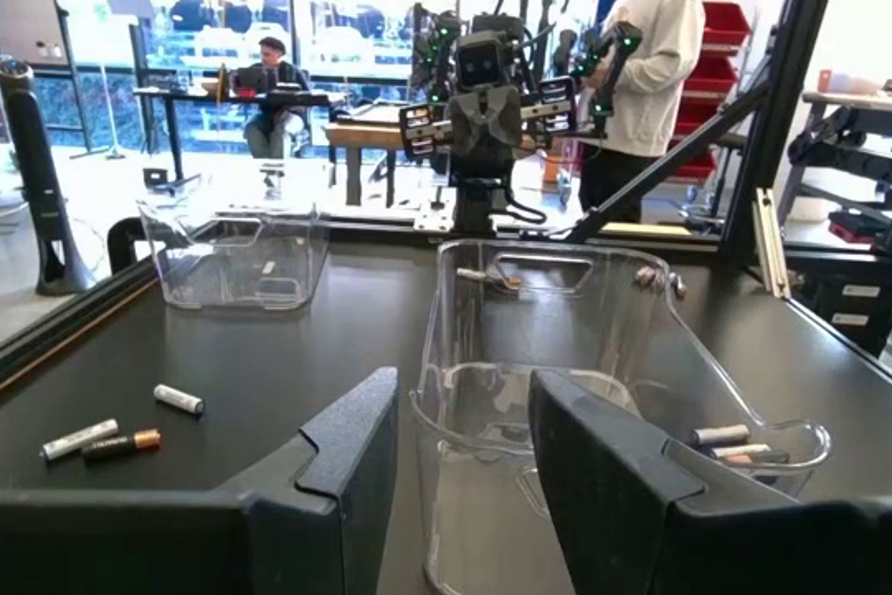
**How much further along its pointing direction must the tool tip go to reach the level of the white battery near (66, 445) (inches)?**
7.1in or so.

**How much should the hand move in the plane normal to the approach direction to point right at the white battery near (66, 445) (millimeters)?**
Go 229mm to the left and 140mm down.

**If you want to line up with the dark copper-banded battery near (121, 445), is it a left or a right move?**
Left, that's it.

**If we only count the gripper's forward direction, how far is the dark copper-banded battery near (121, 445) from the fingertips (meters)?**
0.184m ahead.

